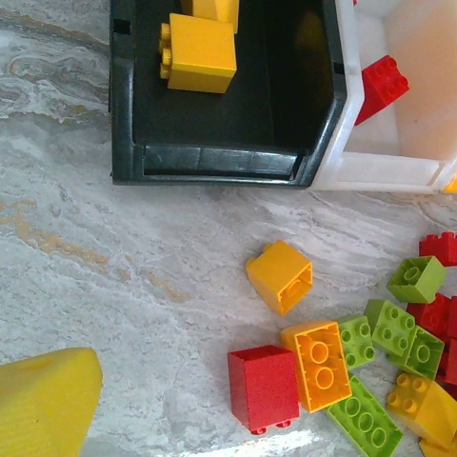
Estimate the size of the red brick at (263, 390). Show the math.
Actual span ~ 4.5 cm
Edges: (259, 347), (267, 426)
Apparent span = sqrt((267 - 259)**2 + (426 - 347)**2) = 79 px
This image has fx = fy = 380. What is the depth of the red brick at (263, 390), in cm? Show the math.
Distance = focal length * actual span / apparent span = 380 * 4.5 / 79 = 21.6 cm
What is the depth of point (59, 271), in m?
0.204
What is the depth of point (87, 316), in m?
0.207
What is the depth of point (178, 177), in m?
0.207
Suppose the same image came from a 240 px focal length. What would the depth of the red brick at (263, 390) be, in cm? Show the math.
Distance = focal length * actual span / apparent span = 240 * 4.5 / 79 = 13.7 cm
